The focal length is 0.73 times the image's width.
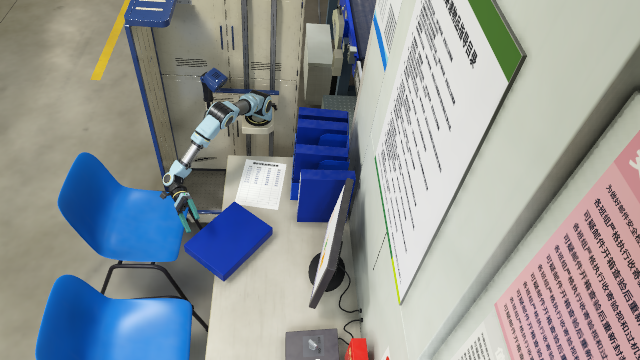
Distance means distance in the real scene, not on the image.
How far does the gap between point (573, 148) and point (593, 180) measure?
0.047 metres

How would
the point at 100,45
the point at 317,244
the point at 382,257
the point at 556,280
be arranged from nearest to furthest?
the point at 556,280
the point at 382,257
the point at 317,244
the point at 100,45

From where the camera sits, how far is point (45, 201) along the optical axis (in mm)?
3031

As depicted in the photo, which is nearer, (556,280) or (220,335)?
(556,280)

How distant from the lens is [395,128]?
1418 millimetres

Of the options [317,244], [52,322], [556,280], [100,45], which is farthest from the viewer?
[100,45]

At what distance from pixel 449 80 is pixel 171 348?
1.710 meters

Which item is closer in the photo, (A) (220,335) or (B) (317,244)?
(A) (220,335)

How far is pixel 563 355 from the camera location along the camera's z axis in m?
0.644

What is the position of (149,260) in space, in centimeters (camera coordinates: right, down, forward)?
(-84.5, 39.9, 231.8)

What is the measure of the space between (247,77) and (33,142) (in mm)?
1884

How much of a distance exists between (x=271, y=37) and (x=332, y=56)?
1.393 m

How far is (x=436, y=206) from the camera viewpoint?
1.048 m

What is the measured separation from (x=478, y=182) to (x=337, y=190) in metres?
1.189

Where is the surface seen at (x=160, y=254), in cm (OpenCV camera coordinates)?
(-80.2, 37.5, 235.2)

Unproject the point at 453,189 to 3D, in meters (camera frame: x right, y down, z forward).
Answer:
(0.272, 0.019, 0.952)

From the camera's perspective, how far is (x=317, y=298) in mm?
1781

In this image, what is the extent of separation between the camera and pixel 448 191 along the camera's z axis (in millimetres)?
979

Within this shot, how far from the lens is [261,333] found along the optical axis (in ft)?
6.008

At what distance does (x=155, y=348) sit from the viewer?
206.0 centimetres

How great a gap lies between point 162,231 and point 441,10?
189.5 centimetres

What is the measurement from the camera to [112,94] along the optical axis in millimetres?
3757

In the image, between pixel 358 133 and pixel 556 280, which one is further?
pixel 358 133
